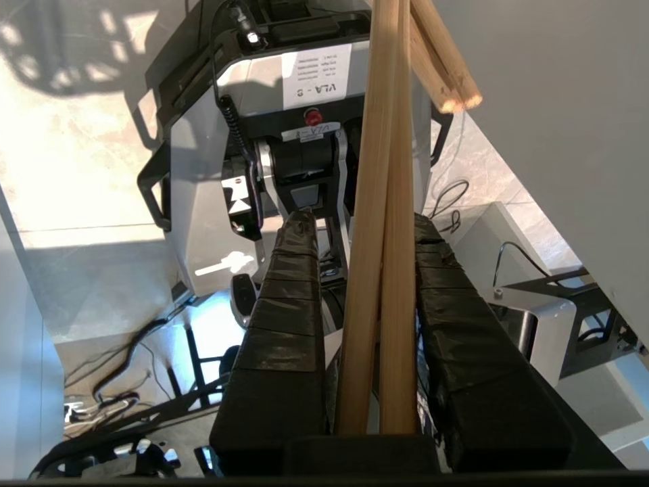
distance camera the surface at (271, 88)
Roughly 63 cm
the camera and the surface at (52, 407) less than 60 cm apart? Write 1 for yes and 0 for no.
0
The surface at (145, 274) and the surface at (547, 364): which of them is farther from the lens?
The surface at (145, 274)
